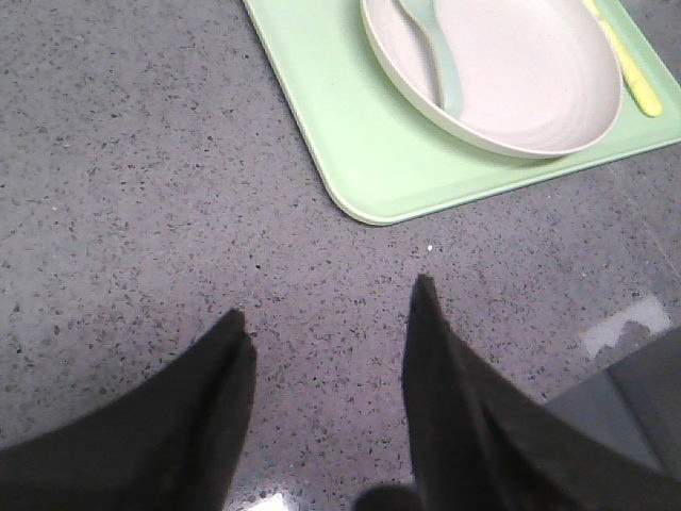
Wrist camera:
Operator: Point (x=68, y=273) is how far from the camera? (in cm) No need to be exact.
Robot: I'd say 26 cm.
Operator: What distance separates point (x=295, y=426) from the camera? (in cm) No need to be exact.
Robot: That's 26 cm.
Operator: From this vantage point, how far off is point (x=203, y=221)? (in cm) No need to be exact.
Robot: Roughly 29 cm.
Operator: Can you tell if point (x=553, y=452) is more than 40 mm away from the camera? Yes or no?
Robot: yes
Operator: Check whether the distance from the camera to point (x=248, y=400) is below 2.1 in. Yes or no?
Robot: no
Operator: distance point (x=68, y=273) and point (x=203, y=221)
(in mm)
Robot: approx 71 mm
